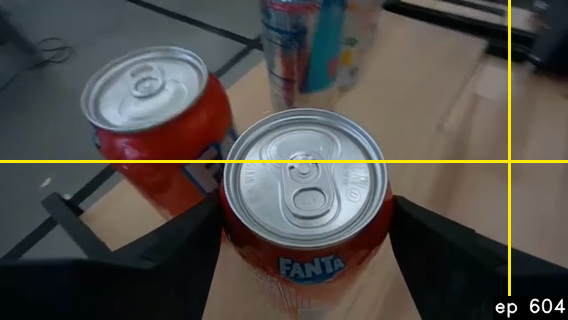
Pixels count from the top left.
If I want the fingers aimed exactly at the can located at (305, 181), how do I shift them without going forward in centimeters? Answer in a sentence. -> Before approaching the can located at (305, 181), the arm must first move 0.4 cm left and 1.8 cm up.
